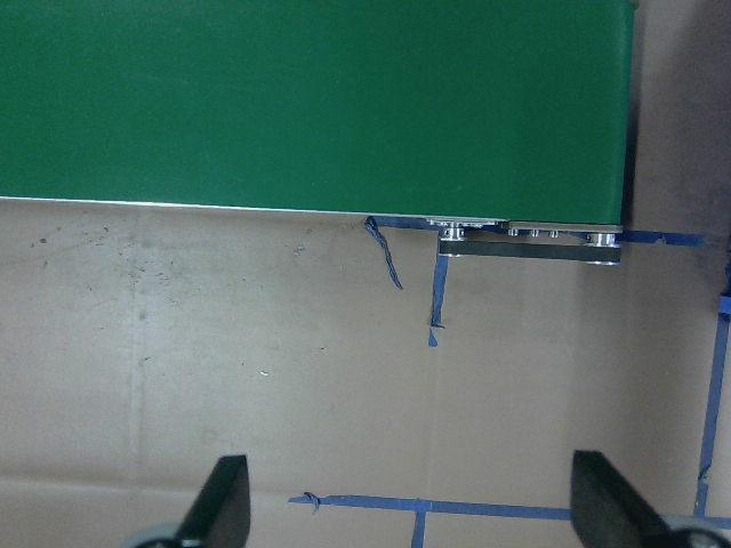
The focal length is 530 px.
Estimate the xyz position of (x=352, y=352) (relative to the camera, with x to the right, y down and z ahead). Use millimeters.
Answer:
(-12, 64, 440)

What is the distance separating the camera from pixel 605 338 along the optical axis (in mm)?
438

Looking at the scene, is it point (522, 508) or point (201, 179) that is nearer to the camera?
point (201, 179)

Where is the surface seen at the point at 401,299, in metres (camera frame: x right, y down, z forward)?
(0.028, 0.020, 0.437)

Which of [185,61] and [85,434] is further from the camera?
[85,434]

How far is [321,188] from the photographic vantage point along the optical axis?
14.26 inches

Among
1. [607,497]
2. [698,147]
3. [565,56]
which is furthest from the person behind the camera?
[698,147]

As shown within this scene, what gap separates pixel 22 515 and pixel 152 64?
0.39 metres

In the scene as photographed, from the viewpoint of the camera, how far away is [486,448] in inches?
17.54

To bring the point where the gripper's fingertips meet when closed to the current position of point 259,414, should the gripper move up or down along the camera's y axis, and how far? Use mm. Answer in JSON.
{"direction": "down", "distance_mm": 59}

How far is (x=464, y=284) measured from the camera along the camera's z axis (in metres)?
0.43

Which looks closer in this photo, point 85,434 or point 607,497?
point 607,497

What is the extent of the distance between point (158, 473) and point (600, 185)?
41.5 cm

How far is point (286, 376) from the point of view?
0.44 m

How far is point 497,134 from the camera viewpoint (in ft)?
1.18

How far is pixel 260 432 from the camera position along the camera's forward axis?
0.45 meters

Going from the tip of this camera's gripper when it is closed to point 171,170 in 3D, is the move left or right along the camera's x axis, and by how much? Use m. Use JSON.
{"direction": "left", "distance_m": 0.146}

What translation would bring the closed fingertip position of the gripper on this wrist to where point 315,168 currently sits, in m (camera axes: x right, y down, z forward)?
(-0.047, -0.131, 0.201)

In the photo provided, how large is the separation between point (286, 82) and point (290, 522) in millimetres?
354

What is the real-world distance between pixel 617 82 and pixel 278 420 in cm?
36.1

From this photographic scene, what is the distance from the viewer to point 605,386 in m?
0.44

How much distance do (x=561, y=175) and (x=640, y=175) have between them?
110mm

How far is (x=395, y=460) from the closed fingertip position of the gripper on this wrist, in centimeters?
30.3

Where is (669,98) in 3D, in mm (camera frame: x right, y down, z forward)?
(241, -141, 420)

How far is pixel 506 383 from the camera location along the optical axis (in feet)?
1.45

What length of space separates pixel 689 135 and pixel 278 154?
0.33 meters

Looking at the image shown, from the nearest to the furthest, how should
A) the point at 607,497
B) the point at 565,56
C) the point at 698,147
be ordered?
the point at 607,497 < the point at 565,56 < the point at 698,147
